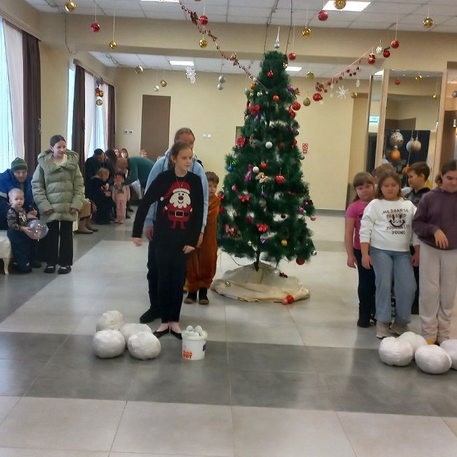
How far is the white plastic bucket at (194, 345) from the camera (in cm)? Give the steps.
Endpoints: (193, 331), (193, 360)
True span ≈ 19.4 cm
Span in pixels = 360 - 331 = 29 px
Focal length ≈ 580 px
Depth = focal length * true span / span in pixels = 580 * 19.4 / 29 = 388.0 cm
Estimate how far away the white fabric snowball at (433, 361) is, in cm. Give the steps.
Endpoints: (414, 359), (451, 360)
True span ≈ 24.1 cm
Span in pixels = sqrt((451 - 414)^2 + (360 - 359)^2) = 37 px
Depth = focal length * true span / span in pixels = 580 * 24.1 / 37 = 377.8 cm
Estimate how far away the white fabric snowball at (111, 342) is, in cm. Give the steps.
Endpoints: (91, 344), (126, 344)
True span ≈ 22.4 cm
Span in pixels = 126 - 91 = 35 px
Depth = focal length * true span / span in pixels = 580 * 22.4 / 35 = 371.2 cm
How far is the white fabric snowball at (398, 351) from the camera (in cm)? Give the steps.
Endpoints: (377, 351), (414, 351)
True span ≈ 24.4 cm
Span in pixels = 414 - 377 = 37 px
Depth = focal length * true span / span in pixels = 580 * 24.4 / 37 = 382.5 cm
